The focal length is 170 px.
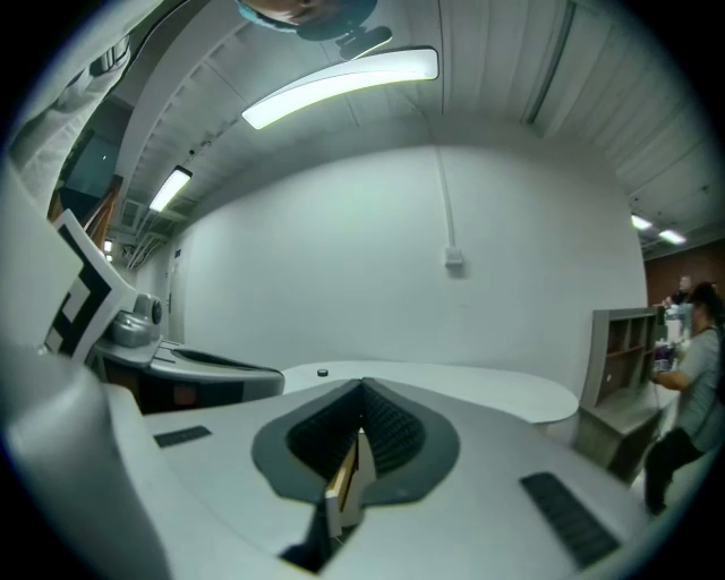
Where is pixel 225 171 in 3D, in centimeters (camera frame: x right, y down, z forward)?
(-163.3, -143.4, 145.7)

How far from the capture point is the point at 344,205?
1061mm

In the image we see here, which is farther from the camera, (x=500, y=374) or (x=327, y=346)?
(x=327, y=346)

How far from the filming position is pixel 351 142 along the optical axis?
43.20 inches

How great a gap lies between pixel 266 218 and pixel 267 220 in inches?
1.21

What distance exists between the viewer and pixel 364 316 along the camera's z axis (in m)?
0.974

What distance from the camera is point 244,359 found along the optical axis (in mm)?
1227

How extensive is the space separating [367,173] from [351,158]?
0.225 m

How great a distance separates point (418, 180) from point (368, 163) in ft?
1.257

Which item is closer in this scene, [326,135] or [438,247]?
[438,247]

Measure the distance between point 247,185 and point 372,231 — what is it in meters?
1.508

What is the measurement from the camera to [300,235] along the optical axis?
1.138 m

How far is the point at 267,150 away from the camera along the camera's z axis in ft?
4.321

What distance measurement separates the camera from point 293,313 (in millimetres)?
1105

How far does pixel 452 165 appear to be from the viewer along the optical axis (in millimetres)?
883

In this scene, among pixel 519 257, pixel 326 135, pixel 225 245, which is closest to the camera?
pixel 519 257

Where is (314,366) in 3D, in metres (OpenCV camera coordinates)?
(-0.249, 0.378, 0.813)

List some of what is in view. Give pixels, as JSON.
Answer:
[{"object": "wooden drawer", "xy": [340, 483]}]
